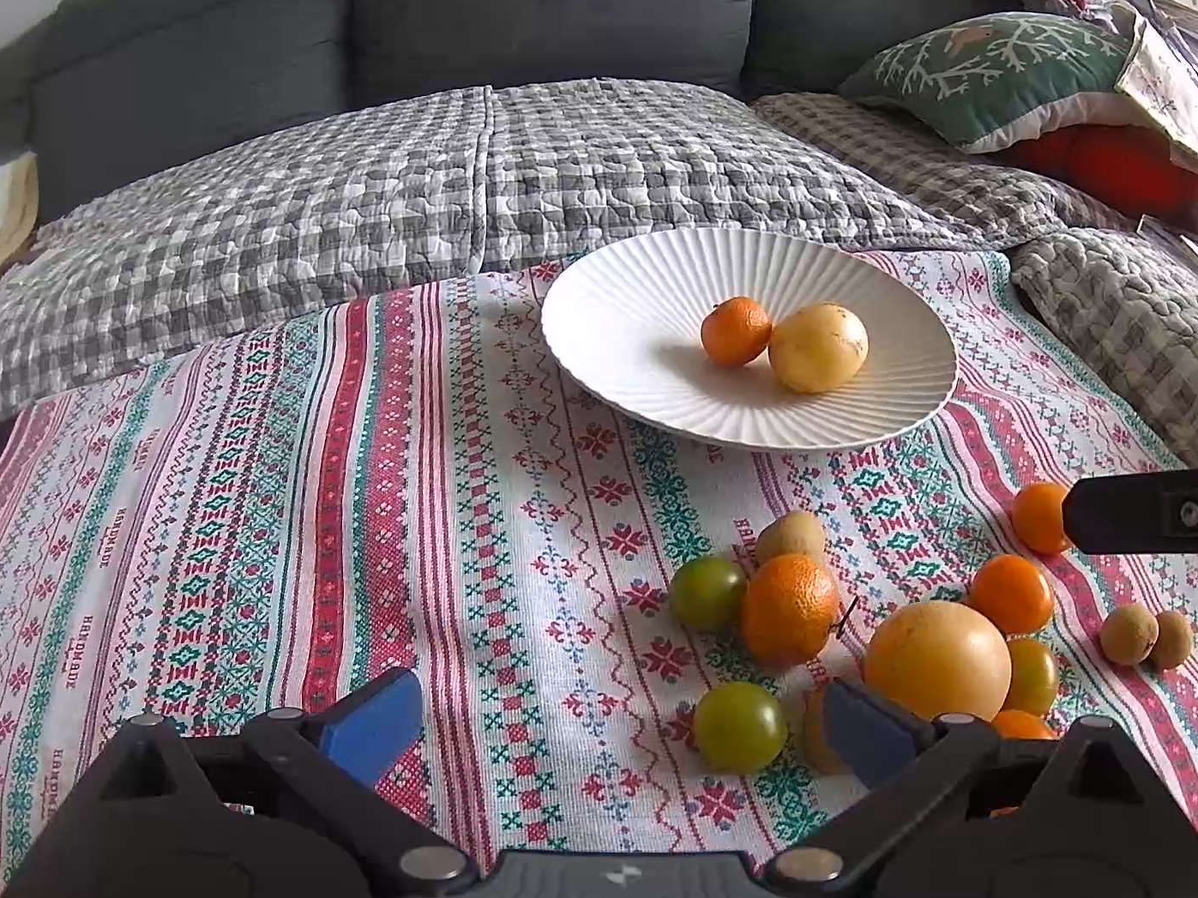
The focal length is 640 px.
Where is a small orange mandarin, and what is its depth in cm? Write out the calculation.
Location: (734, 332)
Endpoints: (713, 309), (758, 354)
Apparent span = √((758 - 713)² + (354 - 309)²) = 64 px
True span ≈ 3.2 cm
Depth = focal length · true span / apparent span = 640 · 3.2 / 64 = 32.0 cm
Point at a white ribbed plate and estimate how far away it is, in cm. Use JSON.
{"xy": [624, 313], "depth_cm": 33.4}
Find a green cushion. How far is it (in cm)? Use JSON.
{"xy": [996, 81], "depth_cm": 42.0}
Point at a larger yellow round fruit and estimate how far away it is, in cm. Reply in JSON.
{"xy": [934, 657], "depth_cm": 17.6}
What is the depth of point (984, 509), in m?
0.265
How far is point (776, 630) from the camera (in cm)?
20.0
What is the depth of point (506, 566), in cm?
23.7
